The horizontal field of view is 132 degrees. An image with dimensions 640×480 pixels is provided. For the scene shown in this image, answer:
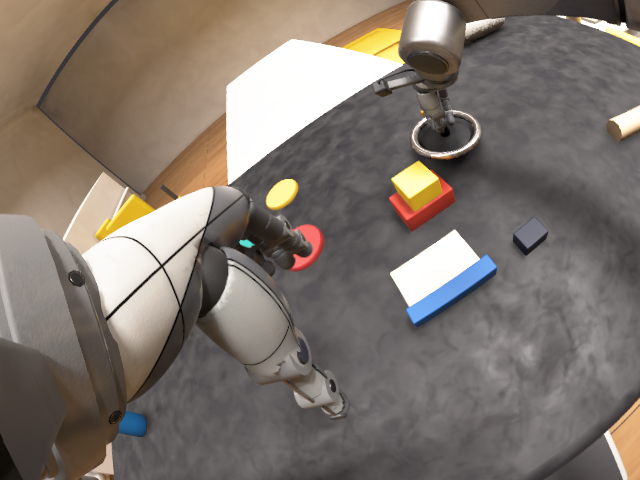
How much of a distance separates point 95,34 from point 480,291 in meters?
5.893

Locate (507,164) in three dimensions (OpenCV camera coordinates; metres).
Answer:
(0.322, -0.130, 0.389)

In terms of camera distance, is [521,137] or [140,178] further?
[140,178]

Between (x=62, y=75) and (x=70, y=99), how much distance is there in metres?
0.527

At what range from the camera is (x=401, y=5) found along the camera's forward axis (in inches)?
146.28

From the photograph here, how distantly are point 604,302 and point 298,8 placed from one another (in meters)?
5.400

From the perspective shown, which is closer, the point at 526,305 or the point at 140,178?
the point at 526,305

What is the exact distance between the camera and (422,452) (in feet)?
0.820

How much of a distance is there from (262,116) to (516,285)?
108.5 cm

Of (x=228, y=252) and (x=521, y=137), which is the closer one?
(x=228, y=252)

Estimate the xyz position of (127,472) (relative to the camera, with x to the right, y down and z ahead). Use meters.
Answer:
(-0.533, 0.643, 0.437)

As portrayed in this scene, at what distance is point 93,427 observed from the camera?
0.097ft

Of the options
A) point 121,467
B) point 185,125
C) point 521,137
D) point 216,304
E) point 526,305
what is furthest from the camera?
point 185,125

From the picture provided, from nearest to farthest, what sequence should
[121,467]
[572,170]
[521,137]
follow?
[572,170]
[521,137]
[121,467]

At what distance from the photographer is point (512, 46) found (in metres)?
0.533

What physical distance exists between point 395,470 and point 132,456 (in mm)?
701

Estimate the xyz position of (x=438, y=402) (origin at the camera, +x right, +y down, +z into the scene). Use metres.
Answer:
(0.145, 0.199, 0.277)

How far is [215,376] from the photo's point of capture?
47.5cm

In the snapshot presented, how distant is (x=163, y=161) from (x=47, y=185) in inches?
99.12

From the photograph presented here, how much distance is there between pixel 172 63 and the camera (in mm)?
3647

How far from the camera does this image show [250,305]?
0.085 metres

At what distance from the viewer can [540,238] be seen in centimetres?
28.7

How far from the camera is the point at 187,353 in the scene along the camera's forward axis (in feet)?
1.807
